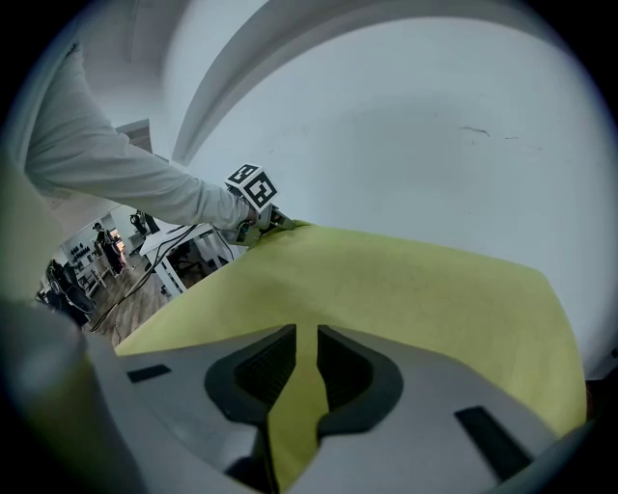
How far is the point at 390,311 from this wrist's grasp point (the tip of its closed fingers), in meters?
0.107

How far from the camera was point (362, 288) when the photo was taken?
0.586 feet

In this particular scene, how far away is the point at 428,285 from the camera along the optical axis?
15.9 cm

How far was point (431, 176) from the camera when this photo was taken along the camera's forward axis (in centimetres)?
28.0

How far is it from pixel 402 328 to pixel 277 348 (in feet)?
0.410

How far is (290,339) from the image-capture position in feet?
0.314

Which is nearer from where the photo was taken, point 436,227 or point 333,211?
point 436,227

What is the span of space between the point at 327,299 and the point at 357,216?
1.210 ft

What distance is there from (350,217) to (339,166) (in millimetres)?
172

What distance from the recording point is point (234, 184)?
9.20 inches

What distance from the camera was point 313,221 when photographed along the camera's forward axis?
58.6 cm

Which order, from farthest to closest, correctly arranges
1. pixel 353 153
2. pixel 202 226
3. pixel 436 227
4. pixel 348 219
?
pixel 202 226 → pixel 348 219 → pixel 353 153 → pixel 436 227

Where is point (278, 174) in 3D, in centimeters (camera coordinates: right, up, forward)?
(-13.2, 33.2, 57.8)

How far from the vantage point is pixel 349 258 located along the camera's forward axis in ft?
0.756

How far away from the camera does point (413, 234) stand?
376 millimetres

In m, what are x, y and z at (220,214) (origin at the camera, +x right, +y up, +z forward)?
(-0.165, 0.068, 0.243)

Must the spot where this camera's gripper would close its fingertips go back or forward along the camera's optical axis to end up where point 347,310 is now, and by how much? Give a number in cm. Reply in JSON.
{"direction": "forward", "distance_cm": 5.0}

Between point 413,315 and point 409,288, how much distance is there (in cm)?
4.0

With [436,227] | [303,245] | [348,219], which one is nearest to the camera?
[303,245]

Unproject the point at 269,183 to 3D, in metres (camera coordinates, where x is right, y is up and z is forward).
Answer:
(-0.075, 0.129, 0.259)

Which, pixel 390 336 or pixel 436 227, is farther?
pixel 436 227

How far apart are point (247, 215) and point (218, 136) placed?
0.891m

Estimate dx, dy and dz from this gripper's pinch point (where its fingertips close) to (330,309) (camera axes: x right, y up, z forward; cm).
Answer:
(3.1, -1.3, 5.2)

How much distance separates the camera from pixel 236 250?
1005 mm

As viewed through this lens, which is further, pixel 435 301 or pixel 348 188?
pixel 348 188

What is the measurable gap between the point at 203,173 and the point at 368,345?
1586 mm

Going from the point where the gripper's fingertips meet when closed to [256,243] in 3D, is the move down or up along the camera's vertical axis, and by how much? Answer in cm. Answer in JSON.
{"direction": "up", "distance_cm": 7.0}
